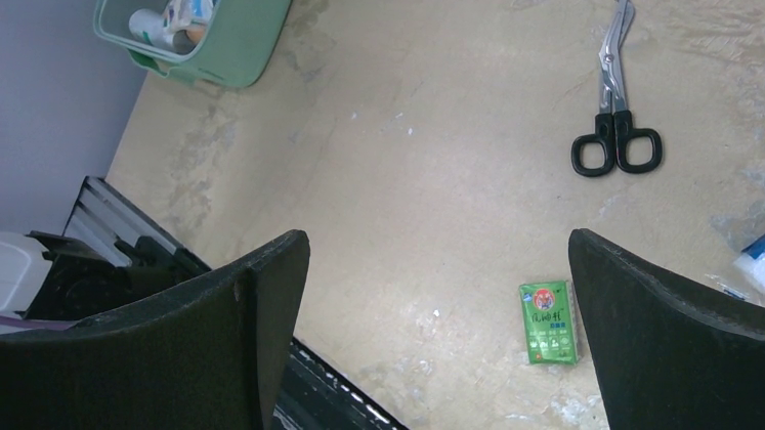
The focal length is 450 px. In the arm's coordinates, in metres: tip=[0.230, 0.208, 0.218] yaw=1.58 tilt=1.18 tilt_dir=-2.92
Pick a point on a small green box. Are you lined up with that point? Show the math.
Small green box: pixel (547, 297)
Where the gripper would land, going straight down: (574, 268)
Gap right in the image ~ -0.017 m
Gap up in the image ~ -0.021 m
Image right, in the arm's axes = (cos(yaw), sin(yaw)) = (cos(1.58), sin(1.58)) = (-0.009, 1.000)
Image up, in the arm's axes = (-sin(yaw), cos(yaw)) = (-1.000, -0.009)
Move = gap right * image right + gap up * image up = -0.017 * (-0.009, 1.000) + (-0.021) * (-1.000, -0.009) = (0.021, -0.017) m
Target = tip + move = (0.230, 0.208) + (0.021, -0.017) = (0.251, 0.191) m
Length of the move = sqrt(0.021**2 + (-0.017)**2) = 0.027 m
Lined up (within 0.02 m)? 0.027 >= 0.02, so no
